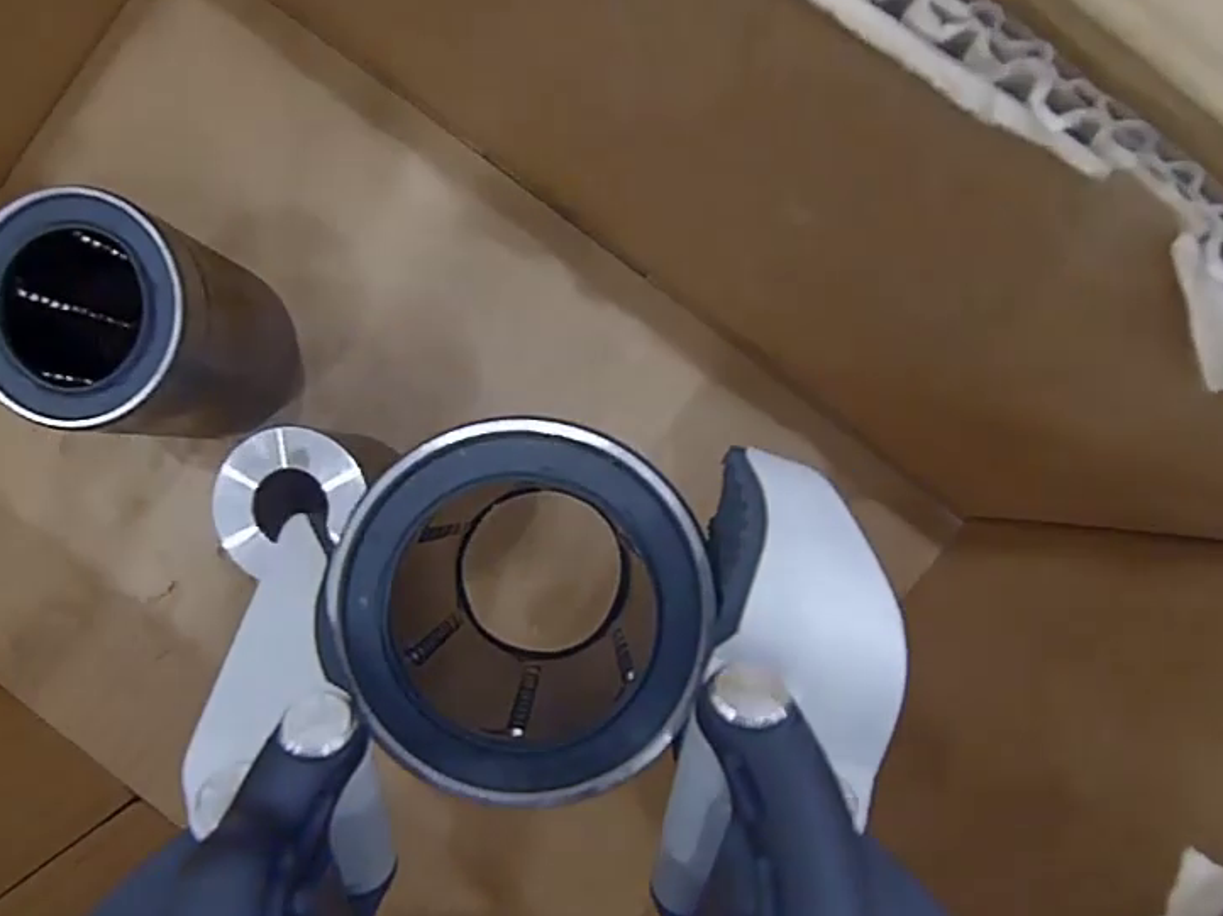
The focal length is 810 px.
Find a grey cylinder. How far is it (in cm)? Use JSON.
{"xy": [95, 314], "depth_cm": 19.1}
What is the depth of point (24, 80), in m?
0.218
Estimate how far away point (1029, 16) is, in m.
0.074
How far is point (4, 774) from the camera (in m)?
0.217
